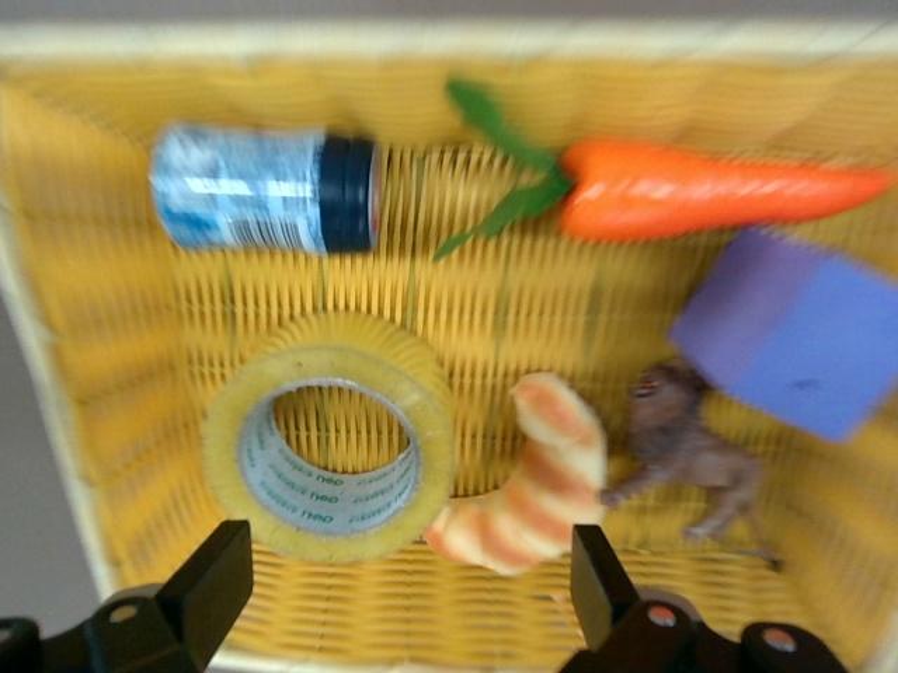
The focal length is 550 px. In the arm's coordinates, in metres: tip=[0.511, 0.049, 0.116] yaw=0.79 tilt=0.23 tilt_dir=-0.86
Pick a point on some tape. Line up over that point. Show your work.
Tape: at (313, 512)
Spot straight below the gripper: (428, 420)
Gap right in the picture: about -0.058 m
Gap up in the picture: about -0.056 m
Picture right, in the arm's axes = (cos(yaw), sin(yaw)) = (cos(0.79), sin(0.79)) = (0.704, 0.710)
Picture up, in the arm's axes = (-sin(yaw), cos(yaw)) = (-0.710, 0.704)
Move = gap right * picture right + gap up * picture up = -0.058 * (0.704, 0.710) + (-0.056) * (-0.710, 0.704) = (-0.001, -0.081) m
Target = tip + move = (0.511, 0.049) + (-0.001, -0.081) = (0.510, -0.032) m
Length of the move = sqrt((-0.001)^2 + (-0.081)^2) = 0.081 m
Lined up before moving (within 0.02 m)? 0.081 >= 0.02, so no
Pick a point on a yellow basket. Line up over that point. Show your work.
Yellow basket: at (138, 325)
Spot straight below the gripper: (428, 420)
Gap right in the picture: about -0.138 m
Gap up in the picture: about 0.032 m
Picture right, in the arm's axes = (cos(yaw), sin(yaw)) = (cos(0.79), sin(0.79)) = (0.704, 0.710)
Picture up, in the arm's axes = (-sin(yaw), cos(yaw)) = (-0.710, 0.704)
Move = gap right * picture right + gap up * picture up = -0.138 * (0.704, 0.710) + 0.032 * (-0.710, 0.704) = (-0.120, -0.075) m
Target = tip + move = (0.511, 0.049) + (-0.120, -0.075) = (0.391, -0.026) m
Length of the move = sqrt((-0.120)^2 + (-0.075)^2) = 0.142 m
Lined up before moving (within 0.02 m)? 0.142 >= 0.02, so no
